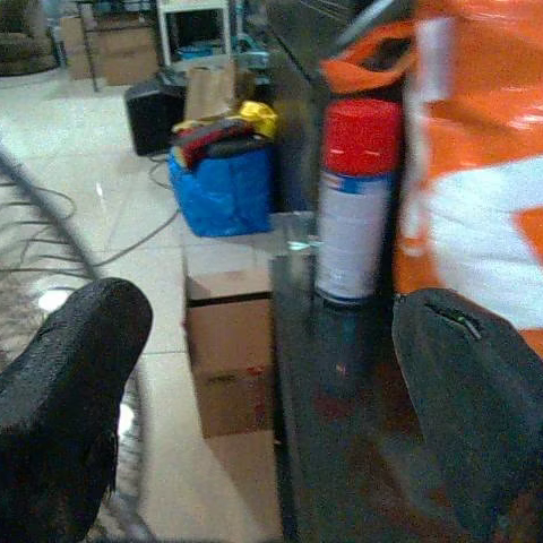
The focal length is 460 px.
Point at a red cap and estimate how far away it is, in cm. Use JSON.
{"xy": [362, 129], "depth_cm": 35.9}
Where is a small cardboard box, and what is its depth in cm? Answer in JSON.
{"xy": [230, 304], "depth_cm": 91.7}
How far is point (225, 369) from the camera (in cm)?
87.9
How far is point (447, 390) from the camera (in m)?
0.077
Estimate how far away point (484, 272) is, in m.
0.309
